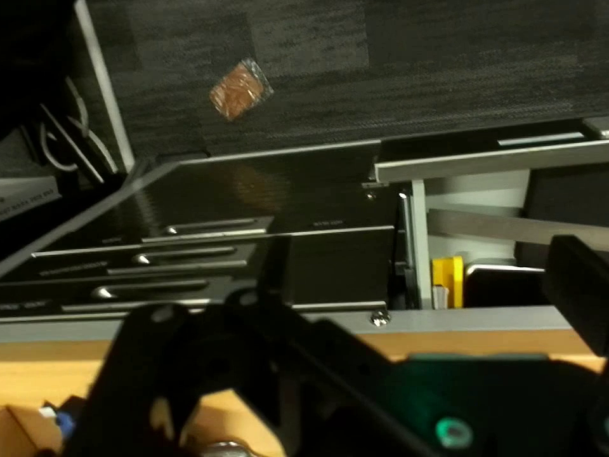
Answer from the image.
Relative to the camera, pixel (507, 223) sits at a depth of 44.8 cm.
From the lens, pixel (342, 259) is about 60.5 cm away.
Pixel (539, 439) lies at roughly 7.4 cm from the camera.
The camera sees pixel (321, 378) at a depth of 8.3 cm.
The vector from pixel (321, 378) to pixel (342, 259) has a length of 52.4 cm.
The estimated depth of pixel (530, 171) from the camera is 43.1 cm.
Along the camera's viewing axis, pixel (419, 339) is 44.8 cm out.
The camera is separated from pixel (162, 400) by 8.5 cm.
